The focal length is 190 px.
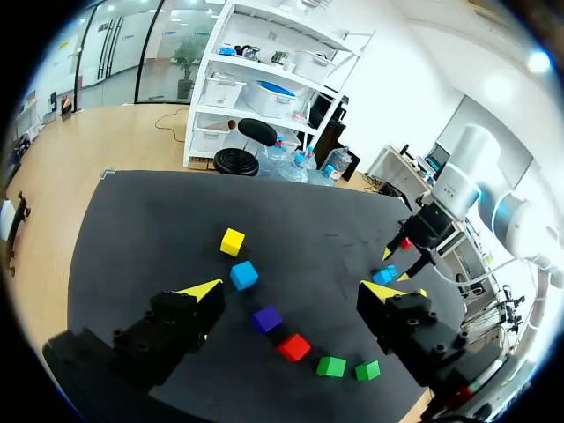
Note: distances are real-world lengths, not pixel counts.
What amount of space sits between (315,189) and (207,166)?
1.293 metres

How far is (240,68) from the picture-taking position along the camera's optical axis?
3.956ft

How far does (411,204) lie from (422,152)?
0.986 metres

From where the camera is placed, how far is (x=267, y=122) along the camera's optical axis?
1295 mm

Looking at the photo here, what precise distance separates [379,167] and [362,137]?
717 mm

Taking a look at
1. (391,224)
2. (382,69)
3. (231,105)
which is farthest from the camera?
(382,69)

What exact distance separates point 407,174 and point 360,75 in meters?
1.903

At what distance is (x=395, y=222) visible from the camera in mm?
644

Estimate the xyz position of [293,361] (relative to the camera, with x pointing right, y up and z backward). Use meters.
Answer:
(0.005, -0.213, -0.209)

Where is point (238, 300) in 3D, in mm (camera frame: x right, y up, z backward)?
(-76, -126, -245)

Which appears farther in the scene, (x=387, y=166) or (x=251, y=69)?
(x=387, y=166)

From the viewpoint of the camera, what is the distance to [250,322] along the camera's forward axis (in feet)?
0.751

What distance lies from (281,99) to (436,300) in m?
1.494

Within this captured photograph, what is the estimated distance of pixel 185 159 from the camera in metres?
1.338

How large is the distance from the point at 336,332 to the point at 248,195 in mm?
330

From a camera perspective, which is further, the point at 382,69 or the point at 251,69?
the point at 382,69

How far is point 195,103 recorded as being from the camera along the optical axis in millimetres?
1012

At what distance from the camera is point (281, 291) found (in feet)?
0.937

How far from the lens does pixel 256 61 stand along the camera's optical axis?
3.194 ft

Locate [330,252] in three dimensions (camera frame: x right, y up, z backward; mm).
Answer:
(88, -80, -391)

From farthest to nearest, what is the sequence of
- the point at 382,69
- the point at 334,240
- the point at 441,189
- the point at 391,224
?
the point at 382,69
the point at 391,224
the point at 334,240
the point at 441,189

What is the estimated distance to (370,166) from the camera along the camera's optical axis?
8.759 ft

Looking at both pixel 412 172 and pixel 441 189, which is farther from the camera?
pixel 412 172
